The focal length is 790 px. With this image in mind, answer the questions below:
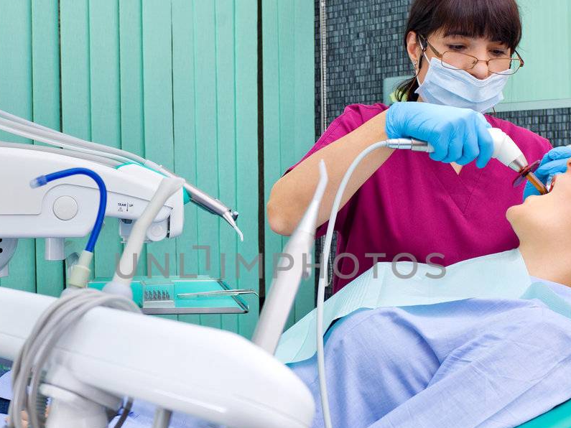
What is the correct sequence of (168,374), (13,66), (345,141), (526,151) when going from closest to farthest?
1. (168,374)
2. (345,141)
3. (526,151)
4. (13,66)

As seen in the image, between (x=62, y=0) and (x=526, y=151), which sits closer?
(x=526, y=151)

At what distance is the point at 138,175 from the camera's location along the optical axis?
63.1 inches

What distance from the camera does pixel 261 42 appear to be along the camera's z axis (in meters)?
2.95

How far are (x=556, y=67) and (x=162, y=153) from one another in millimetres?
1326

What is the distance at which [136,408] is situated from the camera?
122 centimetres

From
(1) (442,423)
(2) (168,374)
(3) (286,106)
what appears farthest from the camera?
(3) (286,106)

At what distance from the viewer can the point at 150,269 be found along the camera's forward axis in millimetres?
2595

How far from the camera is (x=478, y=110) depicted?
1.70 meters

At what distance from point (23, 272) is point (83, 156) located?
0.80 metres

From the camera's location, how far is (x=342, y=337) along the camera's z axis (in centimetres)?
120

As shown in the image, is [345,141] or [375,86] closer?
[345,141]

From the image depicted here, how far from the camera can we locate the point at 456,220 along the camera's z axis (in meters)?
1.63

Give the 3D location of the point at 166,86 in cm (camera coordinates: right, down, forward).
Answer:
(-39, -42, 264)

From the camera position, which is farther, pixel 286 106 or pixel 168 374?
pixel 286 106

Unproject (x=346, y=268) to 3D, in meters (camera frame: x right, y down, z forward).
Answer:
(0.14, 0.13, 1.83)

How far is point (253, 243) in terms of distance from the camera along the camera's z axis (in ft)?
9.62

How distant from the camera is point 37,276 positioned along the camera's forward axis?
2.38 metres

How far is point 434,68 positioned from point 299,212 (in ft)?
1.44

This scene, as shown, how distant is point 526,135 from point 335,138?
0.43 m

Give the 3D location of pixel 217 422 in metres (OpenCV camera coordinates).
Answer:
(-0.04, 0.12, 0.43)

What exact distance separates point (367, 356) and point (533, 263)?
39 centimetres

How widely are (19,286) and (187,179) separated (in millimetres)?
671
